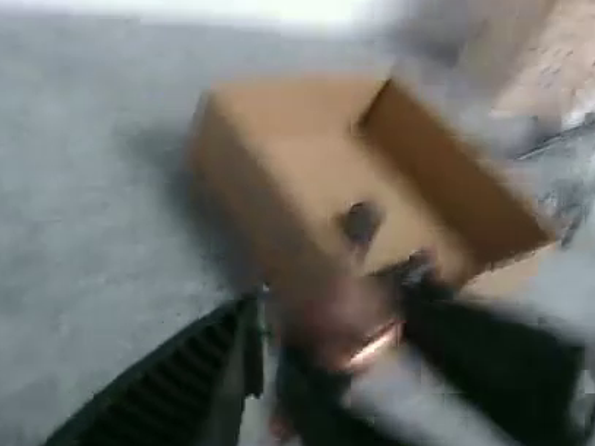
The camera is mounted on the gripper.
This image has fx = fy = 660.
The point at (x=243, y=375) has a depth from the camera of 5in.
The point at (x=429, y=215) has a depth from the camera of 16in.
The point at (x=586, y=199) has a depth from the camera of 20in.
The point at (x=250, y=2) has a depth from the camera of 20in.
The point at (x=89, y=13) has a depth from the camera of 18in.
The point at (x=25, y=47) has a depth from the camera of 16in.
